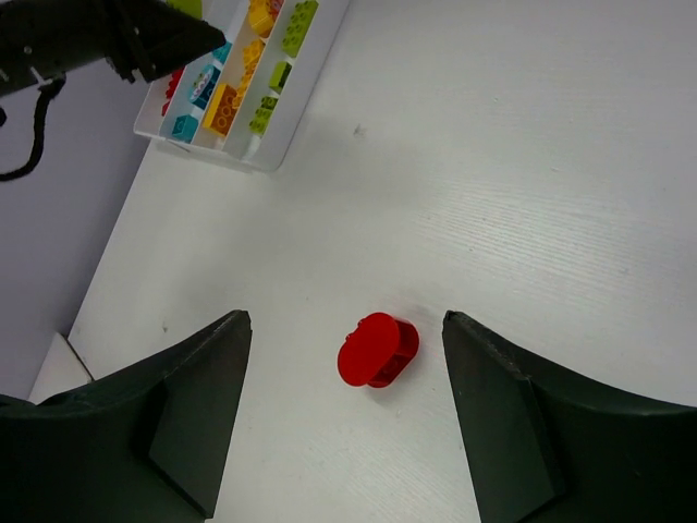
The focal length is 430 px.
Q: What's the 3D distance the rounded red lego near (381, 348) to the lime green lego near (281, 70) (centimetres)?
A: 35.0 cm
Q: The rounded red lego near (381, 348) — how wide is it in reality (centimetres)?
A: 6.4 cm
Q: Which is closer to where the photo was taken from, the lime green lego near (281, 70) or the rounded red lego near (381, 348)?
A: the rounded red lego
